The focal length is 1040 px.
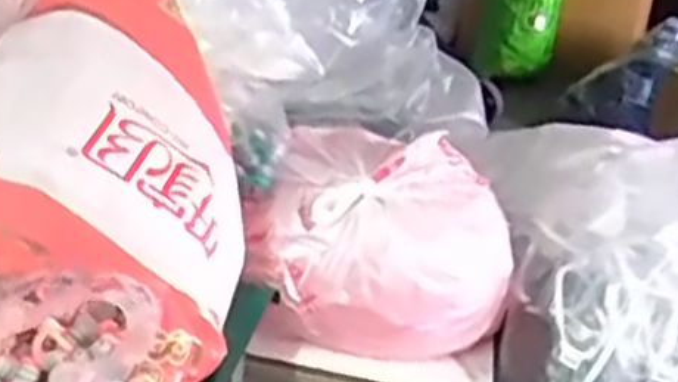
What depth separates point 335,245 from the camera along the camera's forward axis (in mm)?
783

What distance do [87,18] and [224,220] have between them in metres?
0.163

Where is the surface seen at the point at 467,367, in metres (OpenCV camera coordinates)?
(0.102, 0.140, 0.843)

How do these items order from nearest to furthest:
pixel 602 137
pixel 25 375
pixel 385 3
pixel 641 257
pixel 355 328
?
pixel 25 375 < pixel 355 328 < pixel 641 257 < pixel 602 137 < pixel 385 3

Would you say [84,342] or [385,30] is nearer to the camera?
[84,342]

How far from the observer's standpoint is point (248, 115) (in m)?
0.931

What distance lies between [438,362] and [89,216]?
0.334 meters

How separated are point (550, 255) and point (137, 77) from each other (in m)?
0.380

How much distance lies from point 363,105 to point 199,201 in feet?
1.591

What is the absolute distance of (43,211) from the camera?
605mm

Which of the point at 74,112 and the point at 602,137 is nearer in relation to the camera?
the point at 74,112

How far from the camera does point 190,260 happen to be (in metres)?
0.631

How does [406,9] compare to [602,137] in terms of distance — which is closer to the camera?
[602,137]

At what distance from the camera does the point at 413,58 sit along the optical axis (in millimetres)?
1125

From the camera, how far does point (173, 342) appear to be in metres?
0.602

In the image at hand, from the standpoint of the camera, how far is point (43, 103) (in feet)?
2.050

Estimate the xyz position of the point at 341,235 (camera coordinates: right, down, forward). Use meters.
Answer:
(0.001, 0.033, 0.784)

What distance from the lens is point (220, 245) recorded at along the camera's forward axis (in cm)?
66.8

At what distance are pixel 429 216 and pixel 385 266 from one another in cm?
6.8

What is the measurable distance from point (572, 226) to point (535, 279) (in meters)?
0.089

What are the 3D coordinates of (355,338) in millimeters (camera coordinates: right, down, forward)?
(13, 113, 806)

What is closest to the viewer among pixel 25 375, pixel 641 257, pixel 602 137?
pixel 25 375

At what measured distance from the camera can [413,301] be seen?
78.0cm
